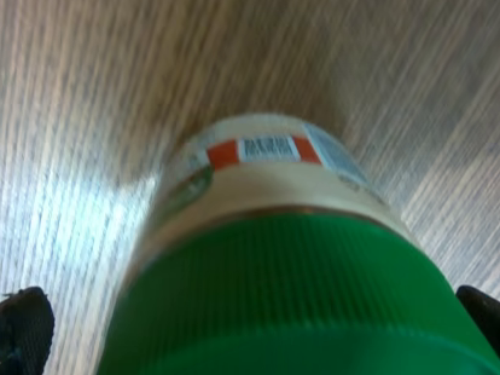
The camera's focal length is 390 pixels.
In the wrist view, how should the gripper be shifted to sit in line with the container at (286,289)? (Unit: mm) right: 5 mm and up: 34 mm
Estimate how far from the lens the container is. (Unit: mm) 53 mm
